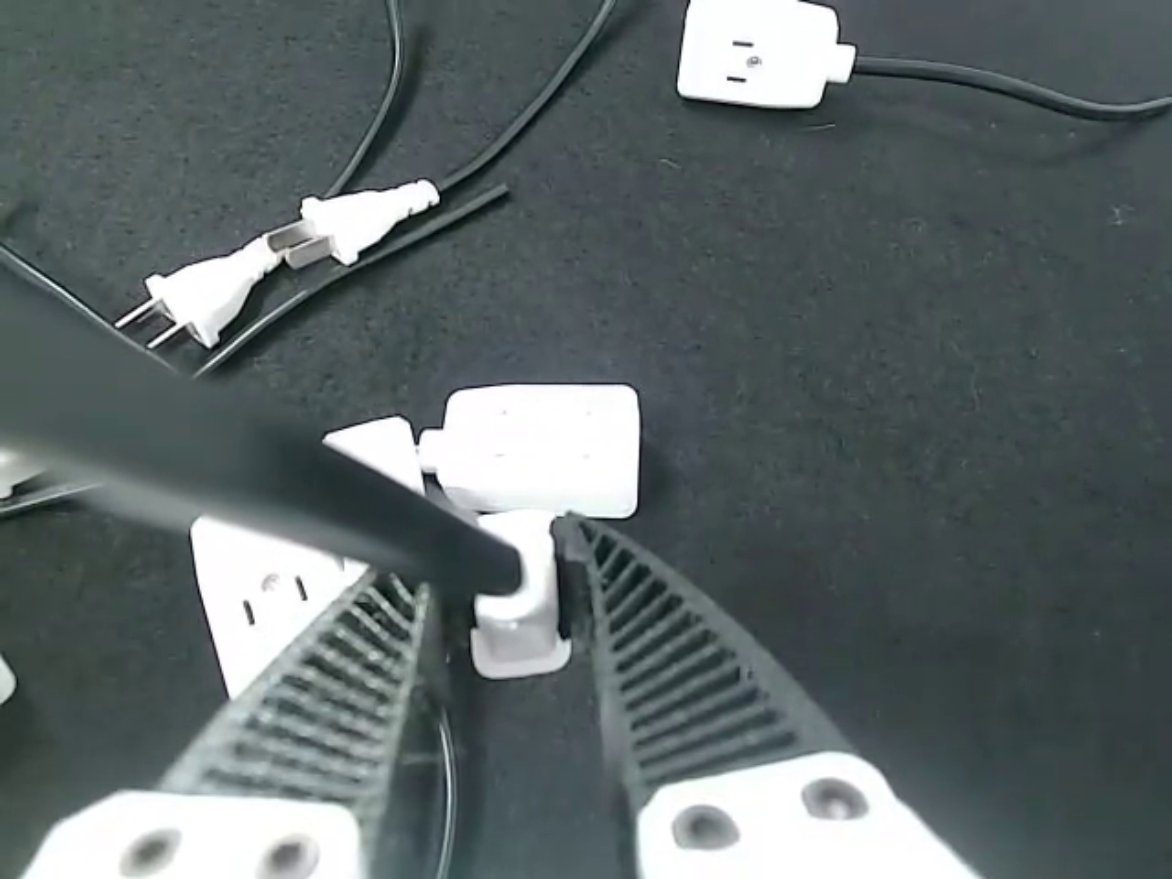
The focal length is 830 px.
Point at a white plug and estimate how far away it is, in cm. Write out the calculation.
Position in the image: (759, 54)
Edges: (682, 54), (854, 54)
Apparent size = 854 - 682 = 172 px
True size ≈ 5.6 cm
Depth = focal length * true size / apparent size = 830 * 5.6 / 172 = 27.0 cm
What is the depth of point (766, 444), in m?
0.226
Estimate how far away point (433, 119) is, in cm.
28.0
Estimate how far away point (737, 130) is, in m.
0.282
